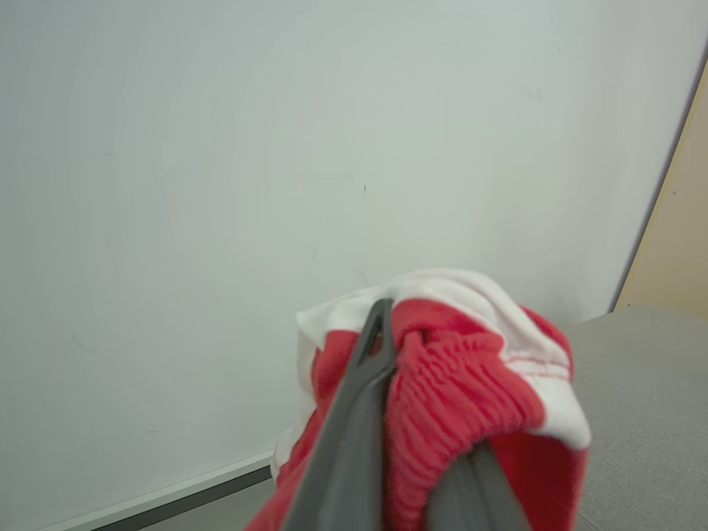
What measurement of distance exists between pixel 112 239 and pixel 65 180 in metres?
0.081

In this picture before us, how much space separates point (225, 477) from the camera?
67.1 centimetres

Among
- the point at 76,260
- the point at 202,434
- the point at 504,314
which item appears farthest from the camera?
the point at 202,434

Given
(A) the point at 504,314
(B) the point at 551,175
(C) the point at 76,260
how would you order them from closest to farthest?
(A) the point at 504,314 → (C) the point at 76,260 → (B) the point at 551,175

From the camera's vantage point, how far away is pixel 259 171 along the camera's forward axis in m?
0.544

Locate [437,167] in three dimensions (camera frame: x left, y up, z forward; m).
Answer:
(-0.168, 0.196, 0.715)

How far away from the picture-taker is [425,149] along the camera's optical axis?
0.685 meters

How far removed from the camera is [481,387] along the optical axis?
0.206 feet

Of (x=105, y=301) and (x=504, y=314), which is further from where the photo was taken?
(x=105, y=301)

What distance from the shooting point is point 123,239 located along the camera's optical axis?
481 millimetres

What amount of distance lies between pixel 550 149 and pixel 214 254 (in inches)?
32.80

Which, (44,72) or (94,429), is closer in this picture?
(44,72)

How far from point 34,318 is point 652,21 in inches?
60.38

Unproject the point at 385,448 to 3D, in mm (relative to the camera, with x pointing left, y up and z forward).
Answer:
(-6, -34, 65)

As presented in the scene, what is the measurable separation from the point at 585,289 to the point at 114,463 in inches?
57.26

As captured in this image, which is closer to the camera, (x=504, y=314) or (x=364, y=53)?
(x=504, y=314)

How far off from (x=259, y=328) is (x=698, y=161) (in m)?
1.534

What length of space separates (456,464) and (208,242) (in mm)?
534

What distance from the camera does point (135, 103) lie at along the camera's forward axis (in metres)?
0.446

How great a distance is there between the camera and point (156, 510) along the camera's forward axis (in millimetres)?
622

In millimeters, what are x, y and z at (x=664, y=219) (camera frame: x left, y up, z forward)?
(-1164, 177, 1220)

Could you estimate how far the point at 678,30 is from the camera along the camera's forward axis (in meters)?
1.029

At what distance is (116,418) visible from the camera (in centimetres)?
54.4
